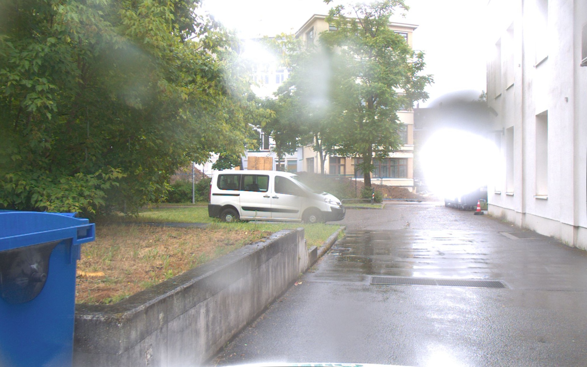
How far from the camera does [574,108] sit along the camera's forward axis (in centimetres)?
1122

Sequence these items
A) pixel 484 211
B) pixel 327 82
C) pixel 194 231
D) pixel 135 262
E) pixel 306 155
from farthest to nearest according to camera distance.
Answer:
pixel 306 155 > pixel 327 82 > pixel 484 211 > pixel 194 231 > pixel 135 262

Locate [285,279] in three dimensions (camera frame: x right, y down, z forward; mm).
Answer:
(-177, 1312, 6894)

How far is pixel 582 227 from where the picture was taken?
11.0 metres

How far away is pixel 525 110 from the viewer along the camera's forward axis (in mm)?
15547

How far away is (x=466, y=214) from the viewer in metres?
21.6

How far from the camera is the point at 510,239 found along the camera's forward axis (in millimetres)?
12769

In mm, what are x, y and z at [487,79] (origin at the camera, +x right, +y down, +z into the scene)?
(8232, -4166, 21495)

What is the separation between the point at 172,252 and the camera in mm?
5245

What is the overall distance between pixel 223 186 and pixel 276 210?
214cm

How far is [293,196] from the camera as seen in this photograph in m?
16.9

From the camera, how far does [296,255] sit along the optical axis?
300 inches

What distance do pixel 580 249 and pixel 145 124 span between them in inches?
366

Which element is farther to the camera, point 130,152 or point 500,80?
point 500,80

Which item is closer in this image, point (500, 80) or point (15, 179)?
point (15, 179)

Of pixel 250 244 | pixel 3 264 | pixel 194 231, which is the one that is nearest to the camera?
pixel 3 264

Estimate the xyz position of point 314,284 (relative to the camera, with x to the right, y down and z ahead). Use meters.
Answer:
(0.25, 1.53, 7.64)

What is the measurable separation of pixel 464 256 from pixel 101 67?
25.5 ft

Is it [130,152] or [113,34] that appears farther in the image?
[130,152]

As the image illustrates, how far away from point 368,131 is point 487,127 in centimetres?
1287

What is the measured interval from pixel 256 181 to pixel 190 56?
10600 mm

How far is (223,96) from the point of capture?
8031mm

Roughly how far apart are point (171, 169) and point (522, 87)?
11706 millimetres
